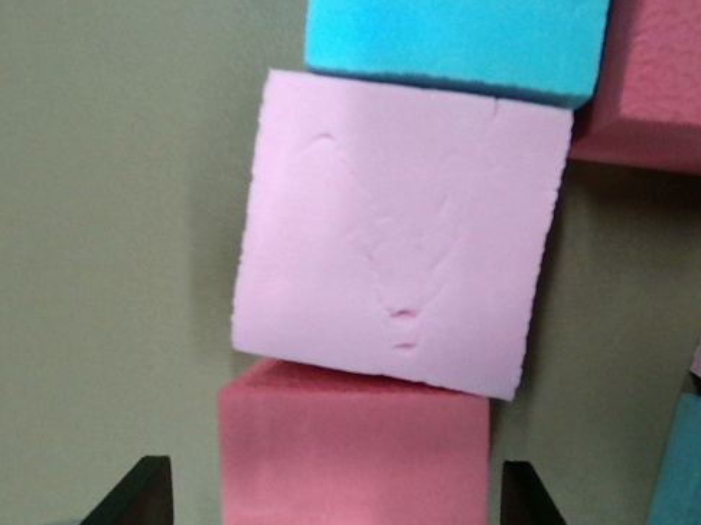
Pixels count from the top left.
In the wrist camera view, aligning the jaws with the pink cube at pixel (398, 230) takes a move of 0.6 inches to the right and 3.0 inches up.
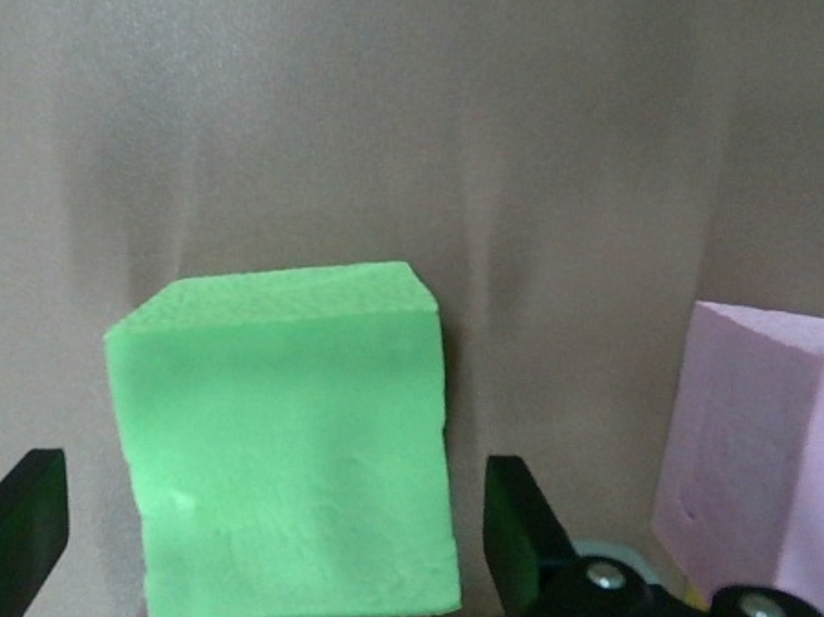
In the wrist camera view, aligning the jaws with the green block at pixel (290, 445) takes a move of 0.2 inches to the right and 1.0 inches up.
